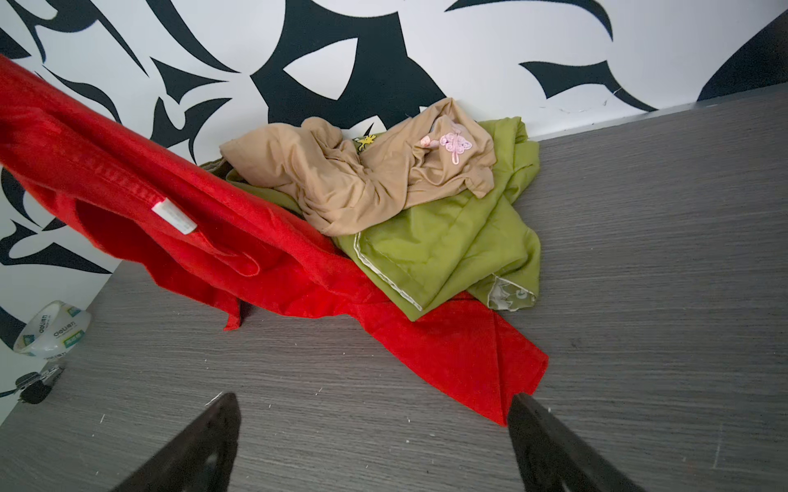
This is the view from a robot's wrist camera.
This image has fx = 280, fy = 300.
Q1. Given the beige cloth at pixel (351, 190), is the red cloth at pixel (97, 173) left or right of it in the image?
A1. left

Q2. With the green cloth at pixel (455, 244) as reference, answer right or left: where is the red cloth at pixel (97, 173) in the image?
A2. left

Q3. If the red cloth at pixel (97, 173) stays put, does the beige cloth at pixel (351, 190) need a nudge closer to the camera or farther from the camera to meet it?
A3. closer

Q4. With respect to the green cloth at pixel (455, 244), where is the red cloth at pixel (97, 173) in depth from the camera: closer or farther?
A4. closer

